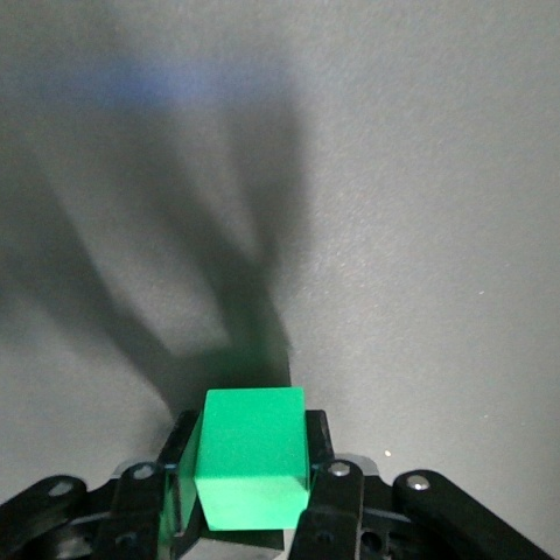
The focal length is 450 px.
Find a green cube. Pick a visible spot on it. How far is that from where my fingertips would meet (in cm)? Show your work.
Where the fingertips would meet: pixel (254, 456), depth ≈ 16.4 cm
Green cube: pixel (251, 463), depth ≈ 13.2 cm
Ahead = object depth - fingertip depth = 13.2 - 16.4 = -3.2 cm
Right of the fingertips ≈ 0.1 cm
Down from the fingertips ≈ -1.0 cm
Total distance = sqrt(ahead^2 + right^2 + down^2) = sqrt((-3.2)^2 + 0.1^2 + (-1.0)^2) = 3.4 cm
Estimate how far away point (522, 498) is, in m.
0.26
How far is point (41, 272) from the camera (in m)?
0.13
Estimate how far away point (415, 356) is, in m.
0.18
